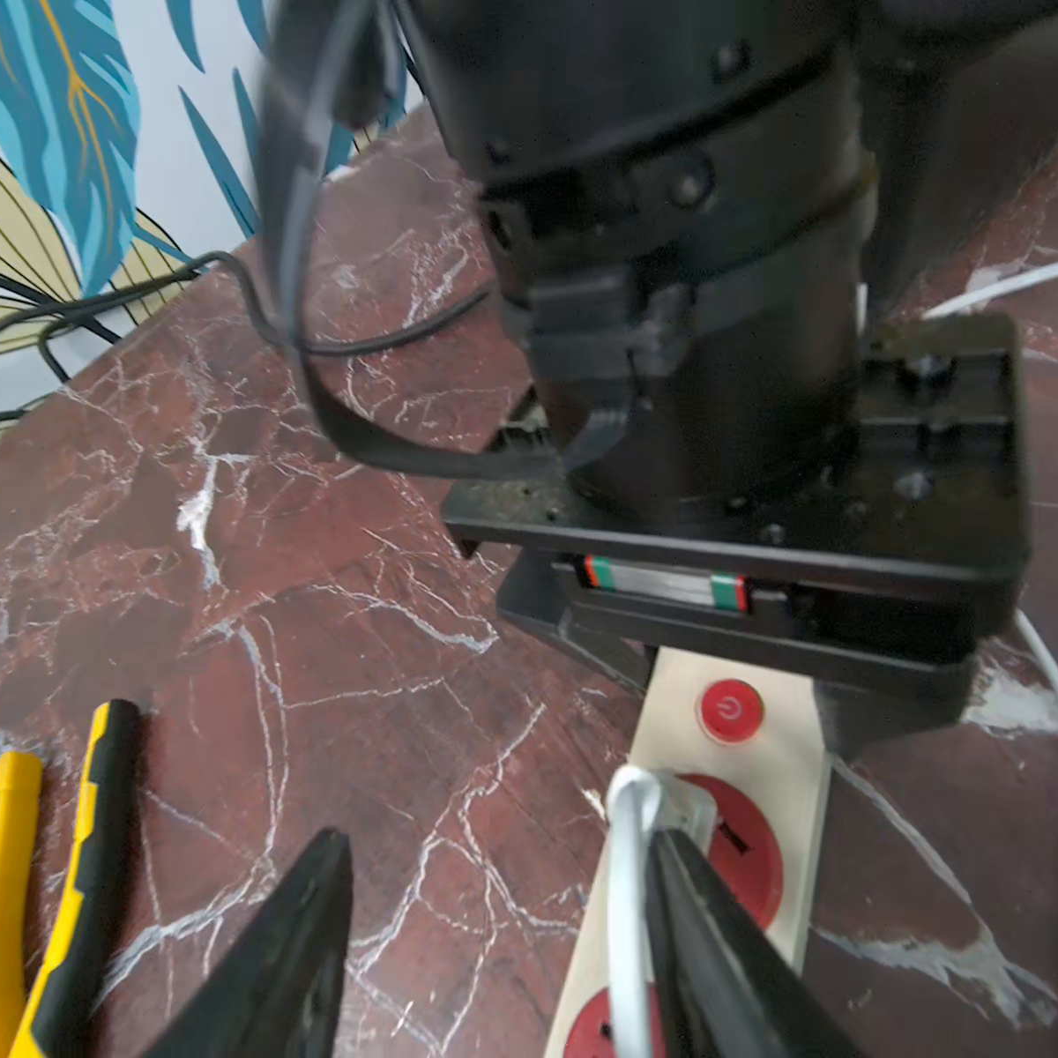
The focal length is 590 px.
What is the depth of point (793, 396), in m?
0.087
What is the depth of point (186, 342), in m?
0.421
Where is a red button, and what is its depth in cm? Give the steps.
Position in the image: (731, 710)
Endpoints: (699, 711), (763, 711)
Size in pixels = 763 - 699 = 64 px
Actual size: about 1.6 cm
Depth = focal length * actual size / size in pixels = 590 * 1.6 / 64 = 14.8 cm
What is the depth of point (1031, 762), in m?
0.159
